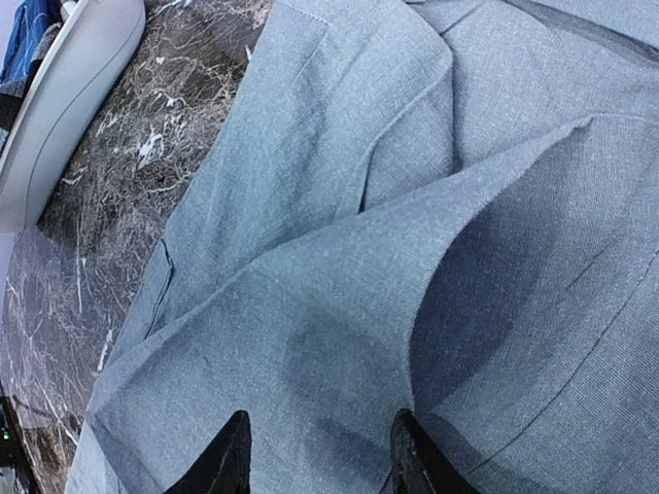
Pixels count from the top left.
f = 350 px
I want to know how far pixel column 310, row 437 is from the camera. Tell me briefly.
The distance between the lens and pixel column 310, row 437 is 10.6cm.
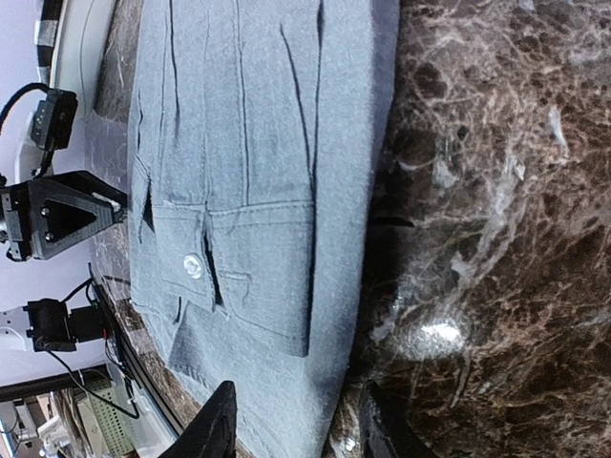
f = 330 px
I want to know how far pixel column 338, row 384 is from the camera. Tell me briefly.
The distance between the lens and pixel column 338, row 384 is 9.8cm.
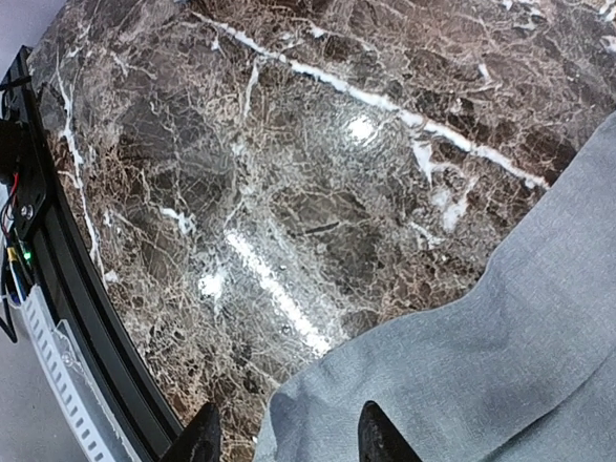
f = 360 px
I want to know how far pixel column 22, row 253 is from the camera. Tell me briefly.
The distance between the lens and pixel column 22, row 253 is 26.7cm.
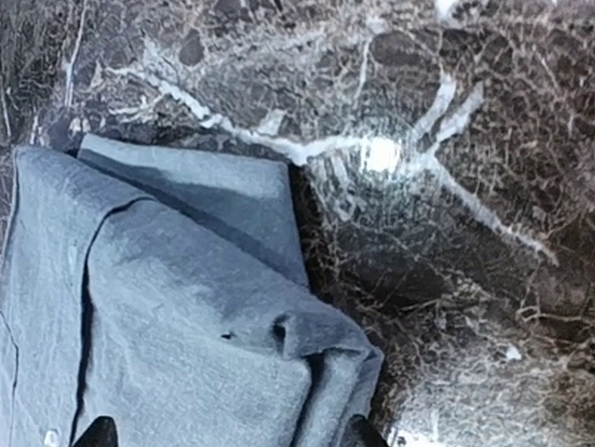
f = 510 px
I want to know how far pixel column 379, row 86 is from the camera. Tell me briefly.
The distance between the lens and pixel column 379, row 86 is 14.8cm.
